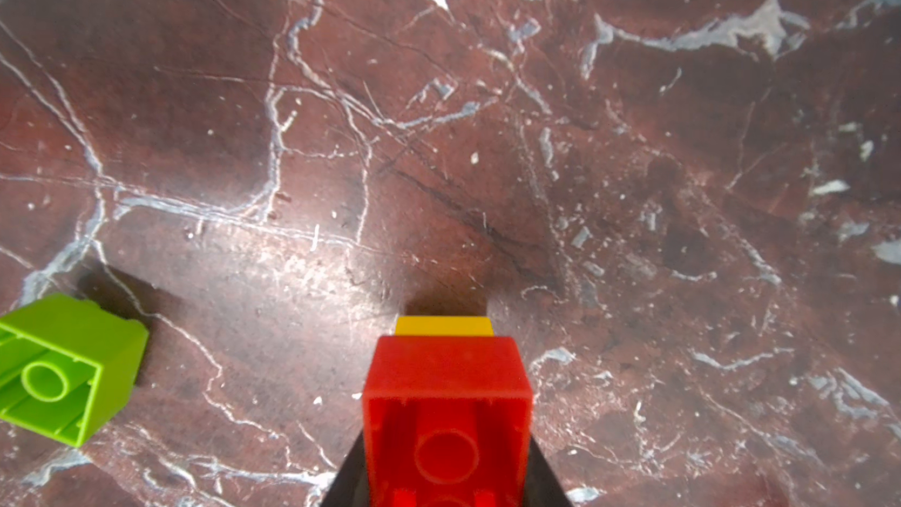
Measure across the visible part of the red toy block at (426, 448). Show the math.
Actual span ≈ 3.1 cm
Edges: (365, 448), (527, 448)
Span in pixels = 527 − 365 = 162 px
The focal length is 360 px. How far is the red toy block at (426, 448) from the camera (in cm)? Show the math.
Depth = focal length × actual span / span in pixels = 360 × 3.1 / 162 = 6.9 cm
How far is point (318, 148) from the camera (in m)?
0.116
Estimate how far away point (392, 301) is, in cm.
12.9
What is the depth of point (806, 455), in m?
0.149
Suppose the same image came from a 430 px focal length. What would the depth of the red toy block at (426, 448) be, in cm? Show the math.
Depth = focal length × actual span / span in pixels = 430 × 3.1 / 162 = 8.2 cm
